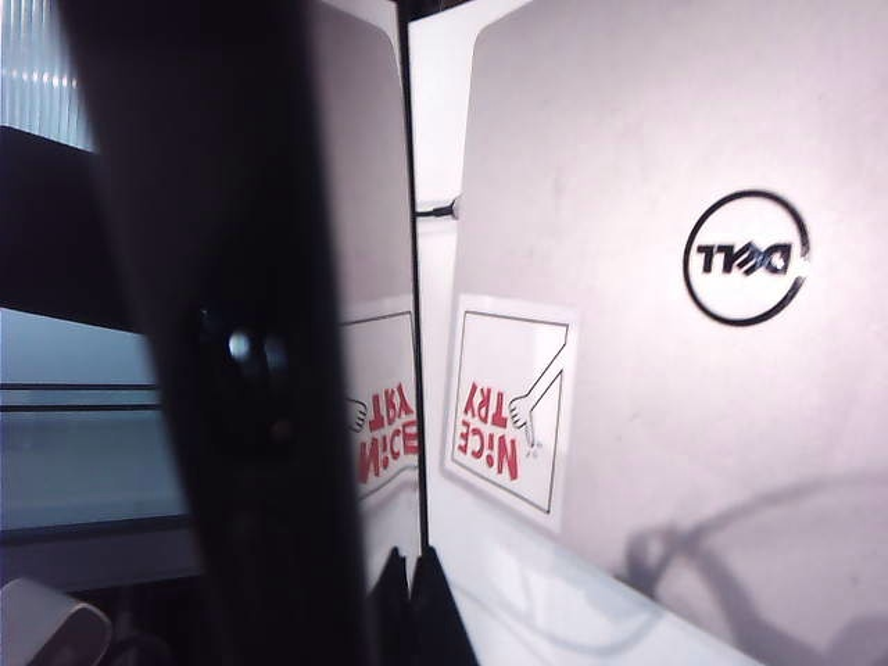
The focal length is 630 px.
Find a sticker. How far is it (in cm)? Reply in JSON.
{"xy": [514, 346], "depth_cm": 27.8}
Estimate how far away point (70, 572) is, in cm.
266.2
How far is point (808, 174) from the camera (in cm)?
17.0
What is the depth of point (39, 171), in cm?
125.2
